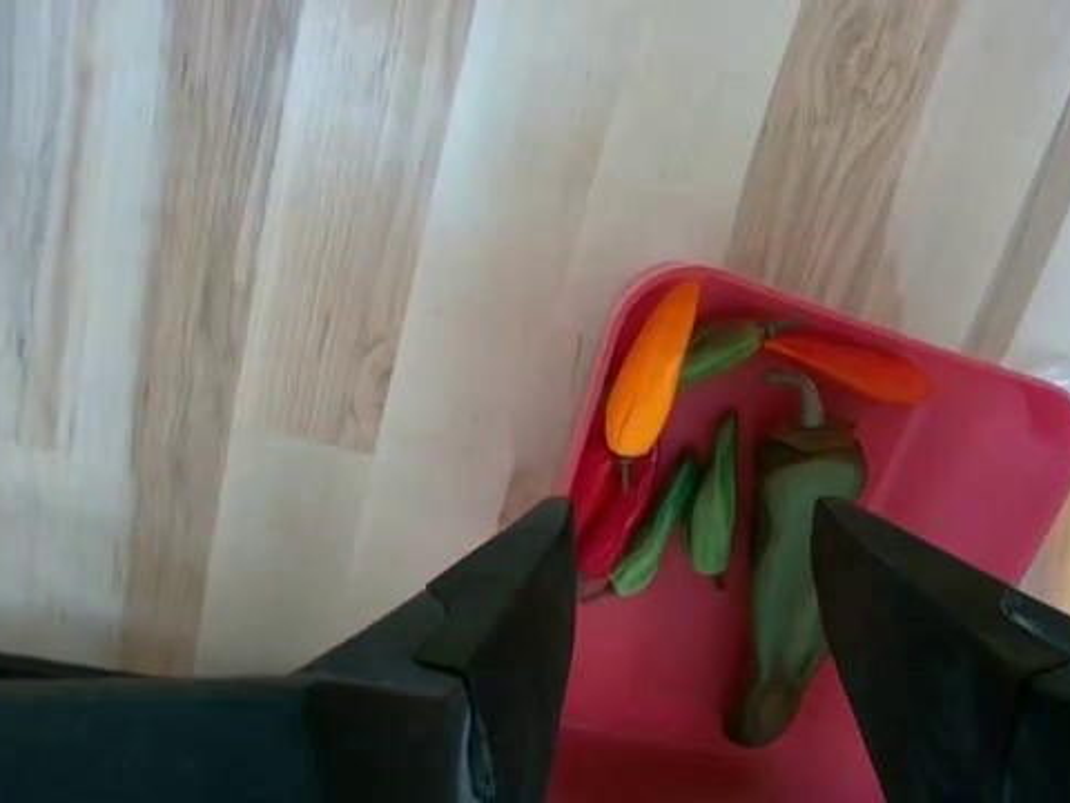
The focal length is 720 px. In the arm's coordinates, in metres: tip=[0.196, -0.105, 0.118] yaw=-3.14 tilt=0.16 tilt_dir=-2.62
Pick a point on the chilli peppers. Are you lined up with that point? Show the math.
Chilli peppers: pixel (649, 371)
Going straight down, the gripper lands at: (613, 379)
Error right in the picture: about 0.009 m
Error up in the picture: about 0.003 m
Picture right, in the arm's axes = (cos(yaw), sin(yaw)) = (cos(-3.14), sin(-3.14)) = (-1.000, -0.002)
Picture up, in the arm's axes = (-sin(yaw), cos(yaw)) = (0.002, -1.000)
Move = error right * picture right + error up * picture up = 0.009 * (-1.000, -0.002) + 0.003 * (0.002, -1.000) = (-0.009, -0.003) m
New position = tip + move = (0.196, -0.105) + (-0.009, -0.003) = (0.187, -0.108) m
Distance to move = sqrt((-0.009)^2 + (-0.003)^2) = 0.009 m
Lined up (within 0.02 m)? 0.009 < 0.02, so yes
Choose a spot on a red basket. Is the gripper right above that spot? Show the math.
Red basket: pixel (979, 478)
Going straight down, the gripper lands at: (613, 379)
Error right in the picture: about 0.104 m
Error up in the picture: about -0.028 m
Picture right, in the arm's axes = (cos(yaw), sin(yaw)) = (cos(-3.14), sin(-3.14)) = (-1.000, -0.002)
Picture up, in the arm's axes = (-sin(yaw), cos(yaw)) = (0.002, -1.000)
Move = error right * picture right + error up * picture up = 0.104 * (-1.000, -0.002) + (-0.028) * (0.002, -1.000) = (-0.104, 0.028) m
New position = tip + move = (0.196, -0.105) + (-0.104, 0.028) = (0.092, -0.077) m
Distance to move = sqrt((-0.104)^2 + 0.028^2) = 0.108 m
Lined up (within 0.02 m)? 0.108 >= 0.02, so no
